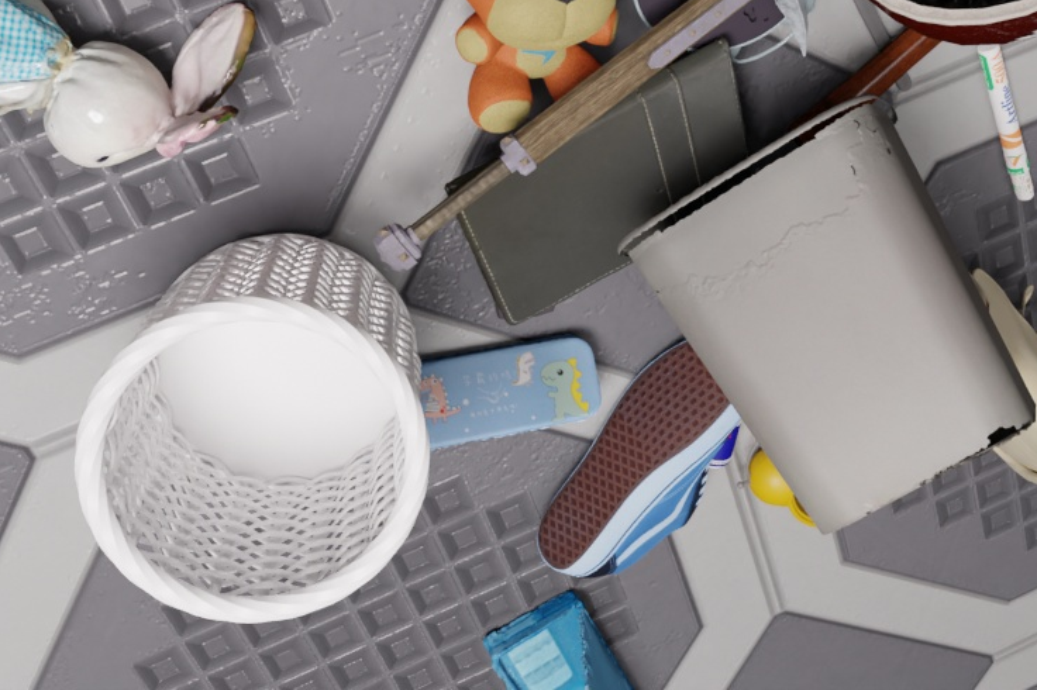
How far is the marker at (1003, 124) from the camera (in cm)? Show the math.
Edges: (988, 45), (1026, 201)
True size parallel to the image plane ≈ 12.6 cm
Size in the image = √((1026 − 988)² + (201 − 45)²) = 161 px
Focal length ≈ 1290 px
Depth = focal length × true size / size in the image = 1290 × 12.6 / 161 = 101.0 cm
